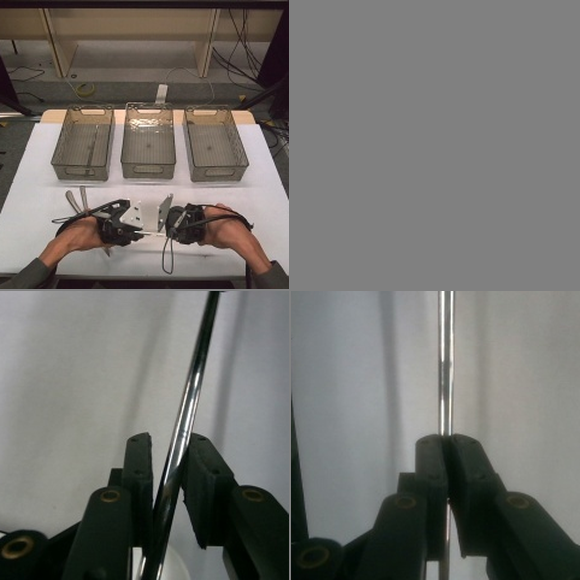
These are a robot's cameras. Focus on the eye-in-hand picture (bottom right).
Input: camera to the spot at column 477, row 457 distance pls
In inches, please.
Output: 3.5
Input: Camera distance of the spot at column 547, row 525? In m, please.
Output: 0.064
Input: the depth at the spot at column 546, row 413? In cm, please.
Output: 17.3
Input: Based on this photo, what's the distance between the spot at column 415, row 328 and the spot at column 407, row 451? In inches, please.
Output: 2.8
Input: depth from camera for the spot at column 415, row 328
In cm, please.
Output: 15.7
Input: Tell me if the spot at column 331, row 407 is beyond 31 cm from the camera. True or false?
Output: false
